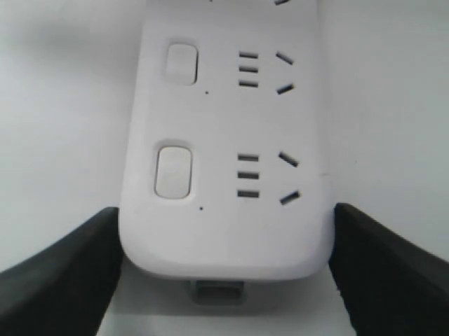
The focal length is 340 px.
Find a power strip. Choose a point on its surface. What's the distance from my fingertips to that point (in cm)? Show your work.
Where the fingertips would meet: pixel (228, 244), depth: about 12.0 cm
Power strip: pixel (226, 201), depth: about 11.3 cm
Ahead = object depth - fingertip depth = 11.3 - 12.0 = -0.7 cm
Right of the fingertips: about 0.0 cm
Down from the fingertips: about -1.6 cm
Distance = sqrt(ahead^2 + right^2 + down^2) = sqrt((-0.7)^2 + 0.0^2 + (-1.6)^2) = 1.7 cm
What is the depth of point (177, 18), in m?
0.13
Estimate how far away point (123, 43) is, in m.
0.16
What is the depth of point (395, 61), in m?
0.18
